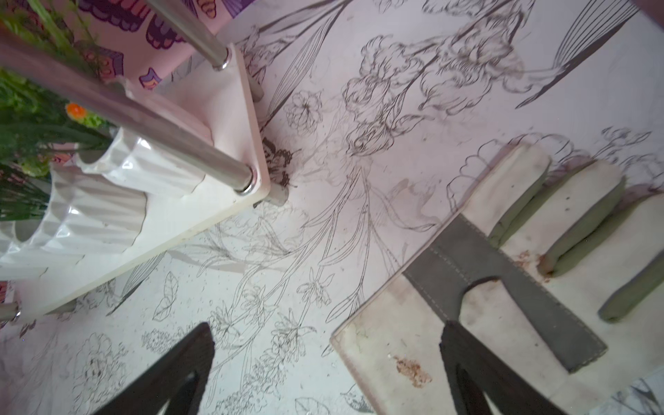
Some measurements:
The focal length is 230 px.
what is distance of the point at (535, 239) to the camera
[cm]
The estimated depth of the point at (535, 239) from the camera is 17.8 cm.

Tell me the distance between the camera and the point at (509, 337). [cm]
The point at (509, 337) is at a depth of 17.3 cm.

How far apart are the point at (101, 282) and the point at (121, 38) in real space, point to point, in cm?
The point at (101, 282) and the point at (121, 38) are 40.3 cm apart.

